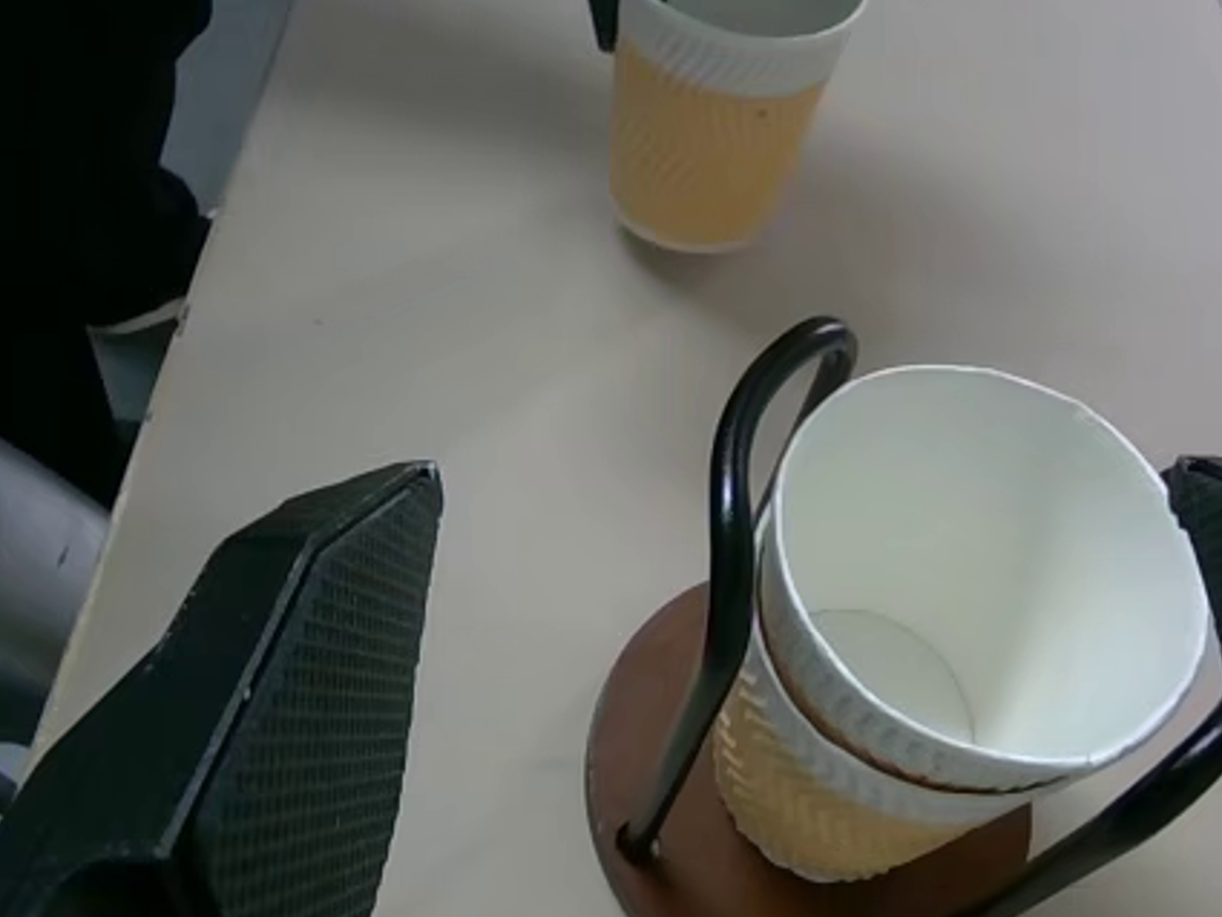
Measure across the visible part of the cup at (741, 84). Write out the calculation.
Real size ≈ 5.7 cm
Edges: (619, 32), (812, 115)
Apparent size = √((812 - 619)² + (115 - 32)²) = 210 px
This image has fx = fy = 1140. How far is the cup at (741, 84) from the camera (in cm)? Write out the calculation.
Depth = focal length × real size / apparent size = 1140 × 5.7 / 210 = 30.9 cm
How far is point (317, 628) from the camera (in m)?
0.07
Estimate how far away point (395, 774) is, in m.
0.09
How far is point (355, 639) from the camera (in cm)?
8.0
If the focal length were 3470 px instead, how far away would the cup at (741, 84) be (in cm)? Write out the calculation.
Depth = focal length × real size / apparent size = 3470 × 5.7 / 210 = 94.2 cm
